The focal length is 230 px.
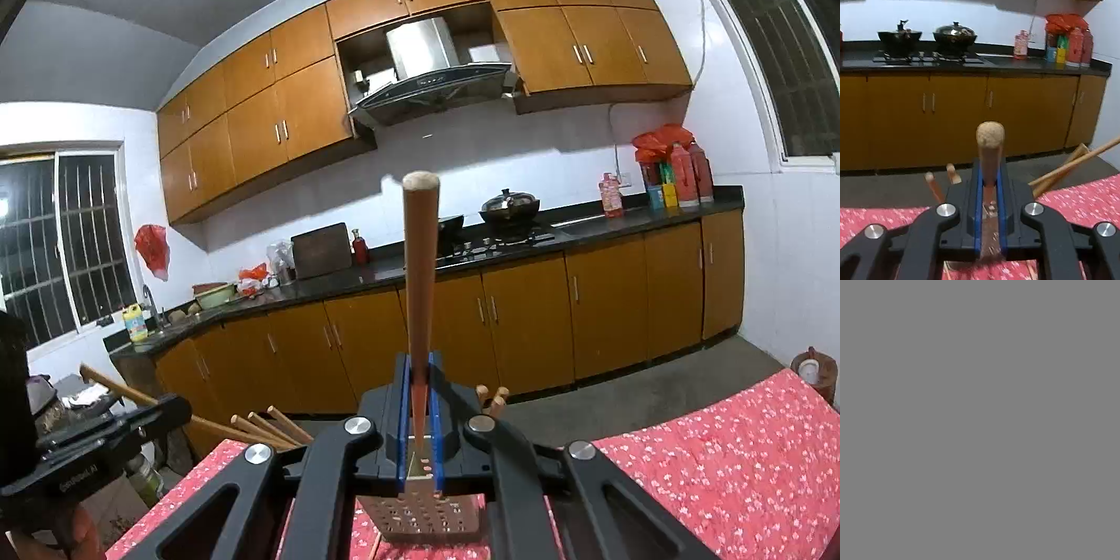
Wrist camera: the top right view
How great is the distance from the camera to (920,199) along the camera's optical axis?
4.614ft

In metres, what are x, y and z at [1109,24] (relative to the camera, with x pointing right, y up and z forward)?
(1.191, 1.014, 1.697)

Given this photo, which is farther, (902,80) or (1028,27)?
(1028,27)

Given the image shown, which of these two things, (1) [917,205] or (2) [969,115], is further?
(2) [969,115]

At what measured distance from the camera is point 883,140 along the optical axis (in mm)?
1424

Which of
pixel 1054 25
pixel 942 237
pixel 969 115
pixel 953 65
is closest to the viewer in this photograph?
pixel 942 237

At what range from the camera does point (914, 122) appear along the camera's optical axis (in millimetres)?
1438

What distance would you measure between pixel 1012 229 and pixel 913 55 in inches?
61.65

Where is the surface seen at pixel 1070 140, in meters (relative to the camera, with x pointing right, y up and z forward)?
(0.815, -0.022, 2.008)

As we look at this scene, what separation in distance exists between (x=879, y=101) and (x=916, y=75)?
0.274 m

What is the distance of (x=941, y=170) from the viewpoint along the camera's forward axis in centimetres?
170.6

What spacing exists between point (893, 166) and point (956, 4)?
4.451ft

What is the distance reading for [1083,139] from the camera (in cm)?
207.6

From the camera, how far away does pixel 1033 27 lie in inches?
78.20

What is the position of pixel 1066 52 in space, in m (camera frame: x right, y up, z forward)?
(0.789, 0.789, 1.927)

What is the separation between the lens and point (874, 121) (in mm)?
1345

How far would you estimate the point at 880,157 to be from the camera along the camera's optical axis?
147.7 cm

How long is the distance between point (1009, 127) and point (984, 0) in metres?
1.099

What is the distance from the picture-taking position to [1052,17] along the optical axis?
1.933 metres

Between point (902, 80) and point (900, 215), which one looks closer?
point (900, 215)

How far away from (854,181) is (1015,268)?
140.6 cm

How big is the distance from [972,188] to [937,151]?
1.534 m

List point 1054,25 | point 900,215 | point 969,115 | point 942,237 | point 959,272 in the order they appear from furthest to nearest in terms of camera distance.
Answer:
point 1054,25, point 969,115, point 900,215, point 959,272, point 942,237
